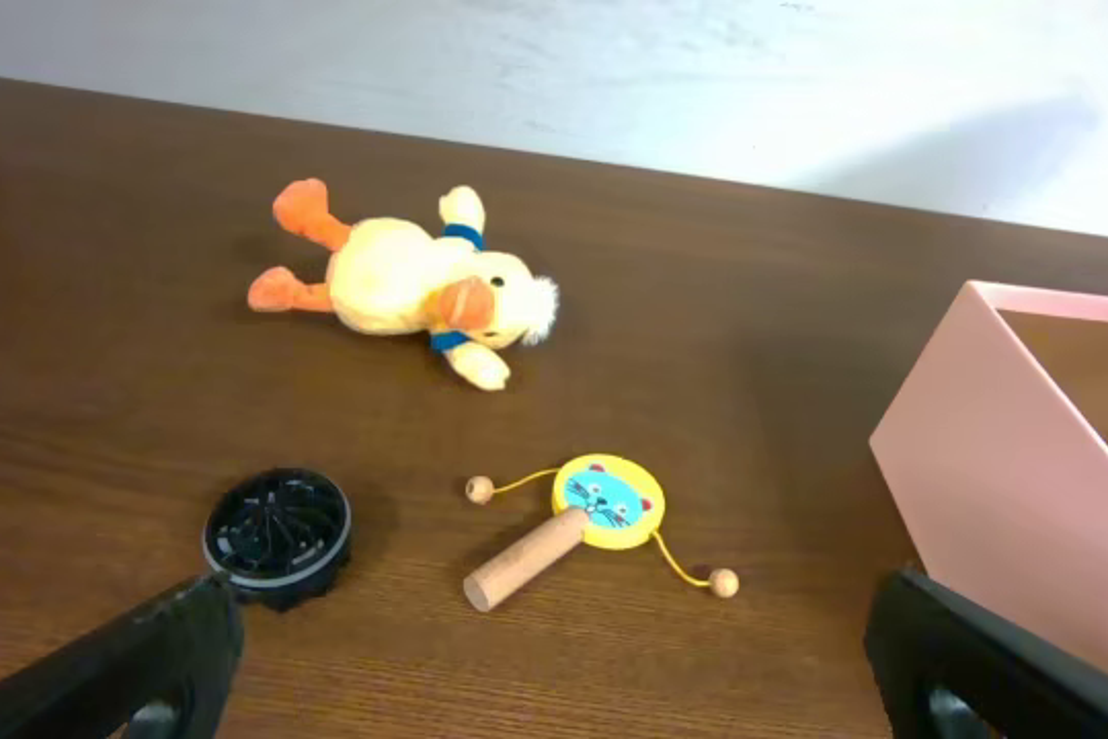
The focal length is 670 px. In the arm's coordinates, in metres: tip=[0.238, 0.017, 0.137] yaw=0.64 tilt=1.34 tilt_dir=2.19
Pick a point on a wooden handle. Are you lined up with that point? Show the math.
Wooden handle: at (511, 567)
Where the gripper would land if lowered straight down: below the image
Offset right in the image ~ -0.001 m
Offset up in the image ~ 0.093 m
Image right, in the arm's axes = (cos(yaw), sin(yaw)) = (cos(0.64), sin(0.64)) = (0.802, 0.597)
Image up, in the arm's axes = (-sin(yaw), cos(yaw)) = (-0.597, 0.802)
Move = offset right * image right + offset up * image up = -0.001 * (0.802, 0.597) + 0.093 * (-0.597, 0.802) = (-0.056, 0.074) m
Target = tip + move = (0.238, 0.017) + (-0.056, 0.074) = (0.182, 0.091) m
Length of the move = sqrt((-0.056)**2 + 0.074**2) = 0.093 m
Lined up (within 0.02 m)? 0.093 >= 0.02, so no
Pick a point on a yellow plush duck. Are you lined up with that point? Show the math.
Yellow plush duck: at (413, 284)
Where the gripper would land if lowered straight down: below the image
Offset right in the image ~ -0.061 m
Offset up in the image ~ 0.234 m
Image right, in the arm's axes = (cos(yaw), sin(yaw)) = (cos(0.64), sin(0.64)) = (0.802, 0.597)
Image up, in the arm's axes = (-sin(yaw), cos(yaw)) = (-0.597, 0.802)
Move = offset right * image right + offset up * image up = -0.061 * (0.802, 0.597) + 0.234 * (-0.597, 0.802) = (-0.189, 0.151) m
Target = tip + move = (0.238, 0.017) + (-0.189, 0.151) = (0.049, 0.168) m
Length of the move = sqrt((-0.189)**2 + 0.151**2) = 0.242 m
Lined up (within 0.02 m)? 0.242 >= 0.02, so no
